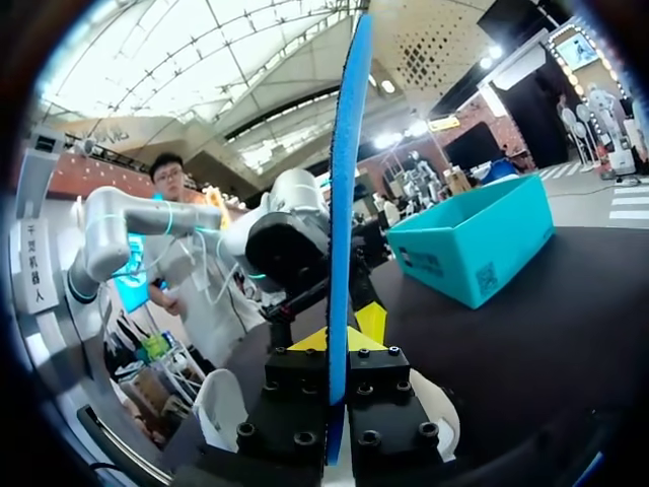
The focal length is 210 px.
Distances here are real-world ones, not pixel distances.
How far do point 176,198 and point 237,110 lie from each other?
5.07 metres

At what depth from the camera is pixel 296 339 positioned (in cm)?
54.1

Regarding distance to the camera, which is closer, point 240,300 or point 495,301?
point 495,301

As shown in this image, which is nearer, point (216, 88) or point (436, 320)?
point (436, 320)

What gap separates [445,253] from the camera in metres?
0.32

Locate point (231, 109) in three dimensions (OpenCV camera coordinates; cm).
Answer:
(-268.9, -353.3, 401.3)

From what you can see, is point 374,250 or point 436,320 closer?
point 436,320

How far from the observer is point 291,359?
0.248 ft

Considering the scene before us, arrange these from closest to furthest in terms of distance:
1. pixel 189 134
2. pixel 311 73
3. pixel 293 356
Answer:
pixel 293 356, pixel 189 134, pixel 311 73

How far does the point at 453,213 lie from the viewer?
63.6 cm

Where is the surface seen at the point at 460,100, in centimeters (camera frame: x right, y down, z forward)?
(367.7, -447.8, 447.6)

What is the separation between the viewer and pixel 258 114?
4.68 meters

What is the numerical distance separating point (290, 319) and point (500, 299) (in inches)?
12.48

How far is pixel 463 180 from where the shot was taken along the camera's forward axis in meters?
4.29

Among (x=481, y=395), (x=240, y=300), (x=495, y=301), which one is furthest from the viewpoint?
(x=240, y=300)

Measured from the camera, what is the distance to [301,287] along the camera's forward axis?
0.23 metres

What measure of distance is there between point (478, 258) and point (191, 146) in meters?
6.07

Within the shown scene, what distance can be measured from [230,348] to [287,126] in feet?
21.50

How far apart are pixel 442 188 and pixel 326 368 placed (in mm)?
4532

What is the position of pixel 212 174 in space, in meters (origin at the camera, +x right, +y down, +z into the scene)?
(-3.817, -2.287, 5.356)

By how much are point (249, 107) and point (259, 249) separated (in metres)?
5.96

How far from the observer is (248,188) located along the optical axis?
672.6 cm

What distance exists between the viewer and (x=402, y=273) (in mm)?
636
